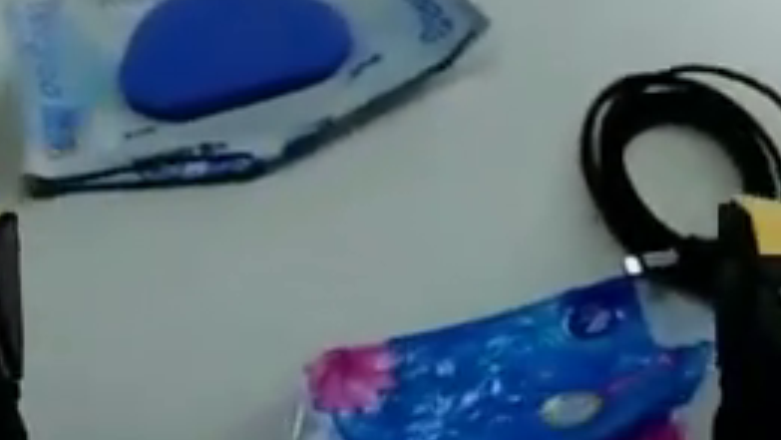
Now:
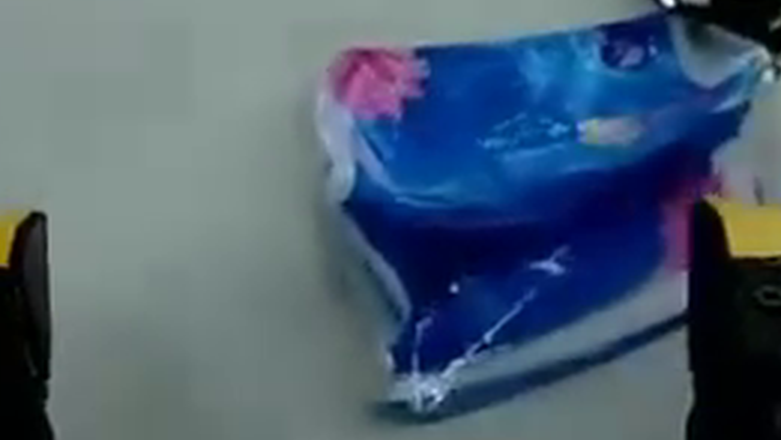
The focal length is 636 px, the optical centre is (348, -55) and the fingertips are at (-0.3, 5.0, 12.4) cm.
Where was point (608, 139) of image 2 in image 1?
[570, 416]
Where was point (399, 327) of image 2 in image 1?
out of view
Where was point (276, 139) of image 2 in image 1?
out of view
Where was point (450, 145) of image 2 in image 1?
[422, 434]
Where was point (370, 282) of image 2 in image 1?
out of view
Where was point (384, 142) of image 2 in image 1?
[360, 438]
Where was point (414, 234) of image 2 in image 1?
out of view
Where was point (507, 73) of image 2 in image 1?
[476, 355]
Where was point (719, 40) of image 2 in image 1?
[680, 309]
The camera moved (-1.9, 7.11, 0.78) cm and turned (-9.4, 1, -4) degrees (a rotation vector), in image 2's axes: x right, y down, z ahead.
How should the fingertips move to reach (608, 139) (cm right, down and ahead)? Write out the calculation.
In image 1: (570, 416)
Lens distortion: too large to triangulate
Estimated depth ~ 16.9 cm
Right of the camera ~ 7.6 cm
Down from the camera ~ 5.7 cm
Offset = (right, down, depth) - fingertips = (7.6, 5.7, 16.9) - (-0.3, 5.0, 12.4) = (7.9, 0.7, 4.5) cm
Would the fingertips close on that exact spot? no
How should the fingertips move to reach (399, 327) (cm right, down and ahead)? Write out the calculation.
In image 1: out of view, so can't triangulate
Estimated depth ~ 13.8 cm
Right of the camera ~ 1.3 cm
Down from the camera ~ 9.5 cm
Offset = (right, down, depth) - fingertips = (1.3, 9.5, 13.8) - (-0.3, 5.0, 12.4) = (1.6, 4.5, 1.4) cm
Would the fingertips close on that exact spot? no
